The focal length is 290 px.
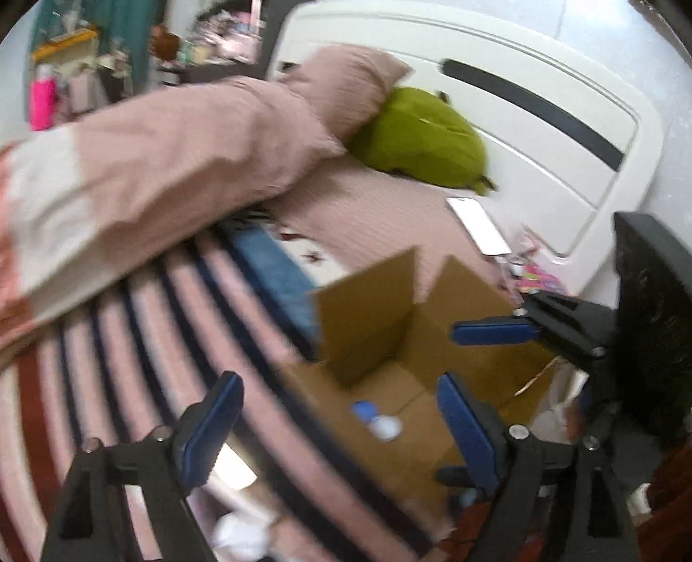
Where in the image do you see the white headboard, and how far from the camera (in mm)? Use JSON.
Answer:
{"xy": [550, 136], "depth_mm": 465}

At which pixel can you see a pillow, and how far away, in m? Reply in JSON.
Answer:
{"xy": [342, 86], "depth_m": 0.441}

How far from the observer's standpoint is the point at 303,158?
17.01 inches

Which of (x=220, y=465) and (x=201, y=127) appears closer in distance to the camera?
(x=220, y=465)

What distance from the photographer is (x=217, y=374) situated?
30.7 cm

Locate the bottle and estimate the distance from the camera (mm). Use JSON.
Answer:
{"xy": [378, 420], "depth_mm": 289}

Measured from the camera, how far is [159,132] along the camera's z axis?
0.34 meters

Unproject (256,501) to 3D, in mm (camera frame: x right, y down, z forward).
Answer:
(-90, 220, 212)

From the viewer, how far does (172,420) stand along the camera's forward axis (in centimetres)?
24.8

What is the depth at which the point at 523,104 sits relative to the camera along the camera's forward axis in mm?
482

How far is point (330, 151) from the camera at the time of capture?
0.43 meters

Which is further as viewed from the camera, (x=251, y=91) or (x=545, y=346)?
(x=251, y=91)

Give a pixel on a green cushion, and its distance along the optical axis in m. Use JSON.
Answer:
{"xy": [420, 136], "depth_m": 0.531}

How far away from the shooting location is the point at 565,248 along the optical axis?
52.3cm

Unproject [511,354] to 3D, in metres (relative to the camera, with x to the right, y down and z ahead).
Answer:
(0.158, 0.068, 0.232)

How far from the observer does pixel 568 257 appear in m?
0.52

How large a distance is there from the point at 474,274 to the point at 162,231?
1.391 ft

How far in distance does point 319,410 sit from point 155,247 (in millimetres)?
375

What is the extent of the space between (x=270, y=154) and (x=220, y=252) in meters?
0.19

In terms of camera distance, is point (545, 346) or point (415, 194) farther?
point (415, 194)

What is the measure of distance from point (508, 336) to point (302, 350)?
258 mm
